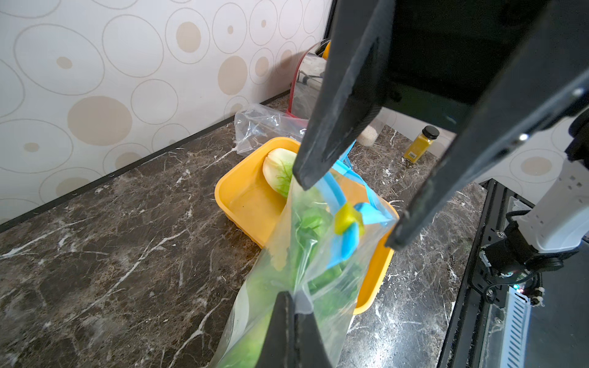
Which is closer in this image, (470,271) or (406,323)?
(406,323)

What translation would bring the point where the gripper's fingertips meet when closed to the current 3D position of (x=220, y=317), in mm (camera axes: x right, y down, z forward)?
(-123, 165, 257)

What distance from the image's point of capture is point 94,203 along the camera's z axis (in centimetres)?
42.7

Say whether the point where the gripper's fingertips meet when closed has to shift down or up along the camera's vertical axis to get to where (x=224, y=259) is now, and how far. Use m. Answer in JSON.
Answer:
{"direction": "down", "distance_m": 0.090}

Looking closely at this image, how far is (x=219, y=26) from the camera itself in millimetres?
497

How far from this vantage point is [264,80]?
71.1 centimetres

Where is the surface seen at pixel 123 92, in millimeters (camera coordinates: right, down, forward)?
(-353, -178, 430)

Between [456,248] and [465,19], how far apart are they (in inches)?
23.11

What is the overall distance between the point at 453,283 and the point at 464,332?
8.7 cm

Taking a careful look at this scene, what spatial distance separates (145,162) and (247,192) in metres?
0.263

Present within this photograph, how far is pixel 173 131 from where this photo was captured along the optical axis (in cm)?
56.5

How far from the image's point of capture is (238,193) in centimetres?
48.0

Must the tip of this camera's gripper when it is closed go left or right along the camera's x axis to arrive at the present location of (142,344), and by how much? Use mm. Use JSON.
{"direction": "left", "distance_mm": 230}

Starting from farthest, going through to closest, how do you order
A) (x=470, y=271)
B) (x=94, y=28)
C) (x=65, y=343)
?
(x=470, y=271), (x=94, y=28), (x=65, y=343)

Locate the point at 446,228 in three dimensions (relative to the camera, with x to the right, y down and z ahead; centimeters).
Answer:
(40.0, 11.0, 53.3)

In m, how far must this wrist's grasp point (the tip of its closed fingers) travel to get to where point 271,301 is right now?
0.022

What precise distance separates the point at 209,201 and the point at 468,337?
0.585 meters

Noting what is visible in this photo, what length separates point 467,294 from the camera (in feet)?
1.459

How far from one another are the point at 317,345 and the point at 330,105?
7.6 centimetres

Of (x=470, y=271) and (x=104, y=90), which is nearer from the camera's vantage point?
(x=104, y=90)

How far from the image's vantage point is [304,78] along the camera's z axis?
567 mm

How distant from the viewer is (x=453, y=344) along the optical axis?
1.261 ft

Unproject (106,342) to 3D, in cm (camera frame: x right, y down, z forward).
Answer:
(-28.2, 22.6, 31.2)

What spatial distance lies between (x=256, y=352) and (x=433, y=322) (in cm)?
43.9

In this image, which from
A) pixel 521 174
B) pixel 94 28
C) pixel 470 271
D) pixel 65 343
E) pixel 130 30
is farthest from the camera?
pixel 521 174

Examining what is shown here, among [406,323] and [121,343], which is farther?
[406,323]

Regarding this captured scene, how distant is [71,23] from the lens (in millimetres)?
326
